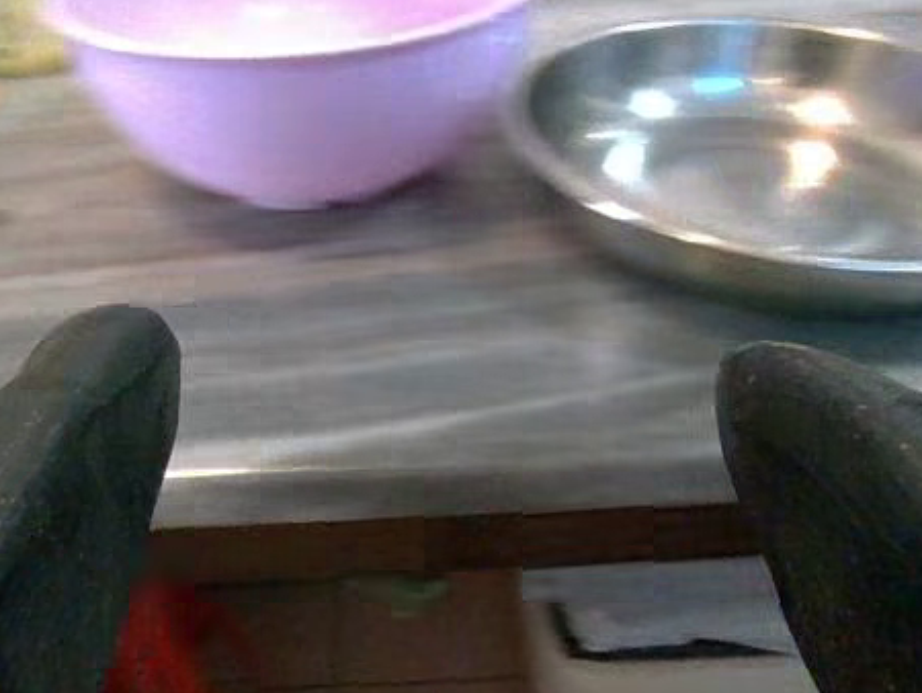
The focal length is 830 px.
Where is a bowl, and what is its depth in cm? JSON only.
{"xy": [289, 60], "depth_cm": 18.5}
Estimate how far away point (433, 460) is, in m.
0.175
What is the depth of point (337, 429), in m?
0.183
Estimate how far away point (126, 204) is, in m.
0.261
